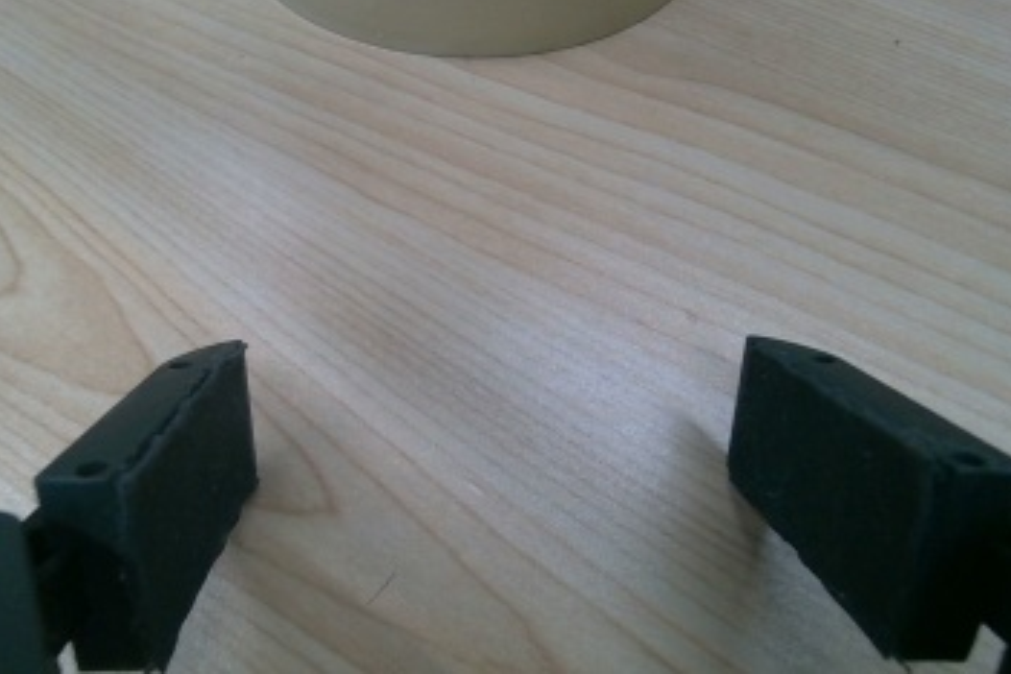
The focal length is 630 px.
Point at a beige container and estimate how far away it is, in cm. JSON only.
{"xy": [468, 18], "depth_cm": 14.1}
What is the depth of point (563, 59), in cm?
15.0
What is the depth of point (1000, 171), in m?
0.132
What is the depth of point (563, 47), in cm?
15.0
